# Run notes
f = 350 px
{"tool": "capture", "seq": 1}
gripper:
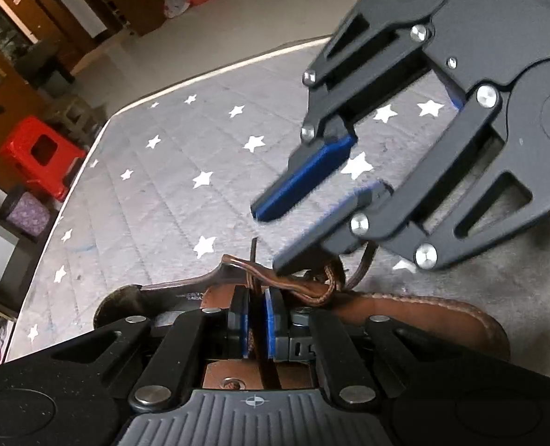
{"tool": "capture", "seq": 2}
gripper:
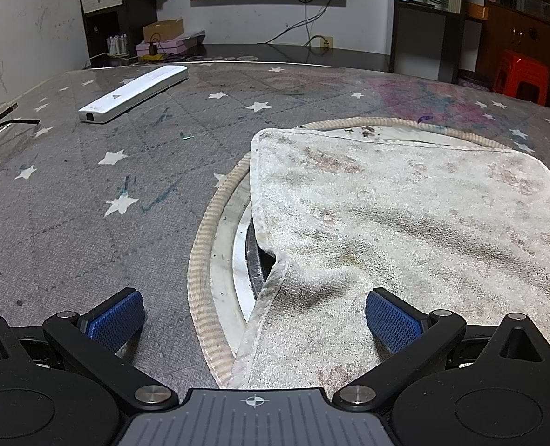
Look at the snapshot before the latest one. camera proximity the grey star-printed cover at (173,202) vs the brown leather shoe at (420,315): The brown leather shoe.
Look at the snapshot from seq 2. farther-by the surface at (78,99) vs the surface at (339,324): 0.23 metres.
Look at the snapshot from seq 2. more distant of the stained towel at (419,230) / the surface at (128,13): The surface at (128,13).
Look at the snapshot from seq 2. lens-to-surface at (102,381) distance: 0.06 metres.
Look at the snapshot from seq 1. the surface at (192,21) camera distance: 2.73 metres.
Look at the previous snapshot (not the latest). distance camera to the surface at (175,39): 2.63 metres.
